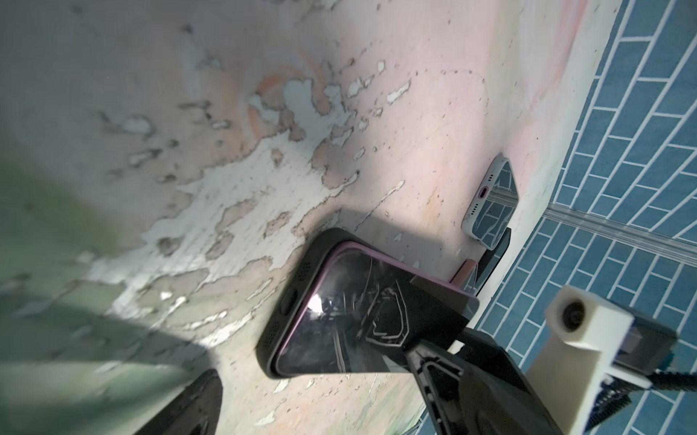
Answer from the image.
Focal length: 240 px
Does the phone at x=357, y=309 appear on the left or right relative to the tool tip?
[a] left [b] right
b
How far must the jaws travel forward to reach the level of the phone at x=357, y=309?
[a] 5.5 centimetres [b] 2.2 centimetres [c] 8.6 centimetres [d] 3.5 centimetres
d
